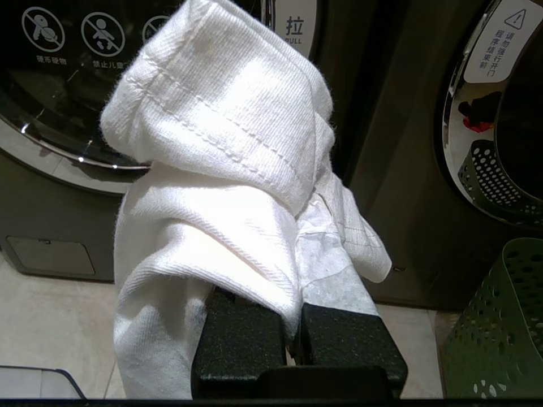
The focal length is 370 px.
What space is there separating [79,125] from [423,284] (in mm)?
714

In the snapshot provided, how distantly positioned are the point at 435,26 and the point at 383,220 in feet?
1.068

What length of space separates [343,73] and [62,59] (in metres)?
0.371

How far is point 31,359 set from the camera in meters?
0.682

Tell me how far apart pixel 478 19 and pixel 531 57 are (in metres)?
0.084

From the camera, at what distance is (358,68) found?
51.5 centimetres

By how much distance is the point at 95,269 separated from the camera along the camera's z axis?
0.763 metres

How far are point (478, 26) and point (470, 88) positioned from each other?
0.249ft

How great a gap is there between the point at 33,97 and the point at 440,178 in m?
0.618

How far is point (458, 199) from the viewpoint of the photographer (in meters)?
0.617

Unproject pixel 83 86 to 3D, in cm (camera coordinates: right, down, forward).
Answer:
(-25.8, -16.1, 48.6)

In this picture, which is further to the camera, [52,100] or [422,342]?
[422,342]

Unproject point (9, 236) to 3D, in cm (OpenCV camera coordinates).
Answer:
(-52.0, 6.4, 68.8)

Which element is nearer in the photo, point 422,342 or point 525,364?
point 525,364

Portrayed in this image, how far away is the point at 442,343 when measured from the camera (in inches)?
31.77

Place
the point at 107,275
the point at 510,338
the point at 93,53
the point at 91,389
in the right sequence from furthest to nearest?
the point at 107,275 > the point at 91,389 > the point at 510,338 > the point at 93,53

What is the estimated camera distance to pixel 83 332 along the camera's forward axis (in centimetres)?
72.7

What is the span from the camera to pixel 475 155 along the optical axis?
54.9 cm

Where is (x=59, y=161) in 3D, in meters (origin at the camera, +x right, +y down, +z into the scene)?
(-0.330, -0.065, 0.547)

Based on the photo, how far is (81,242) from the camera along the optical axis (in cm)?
70.0

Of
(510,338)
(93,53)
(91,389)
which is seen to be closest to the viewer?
(93,53)

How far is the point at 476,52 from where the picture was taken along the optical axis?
0.454 m

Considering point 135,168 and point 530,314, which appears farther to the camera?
point 530,314
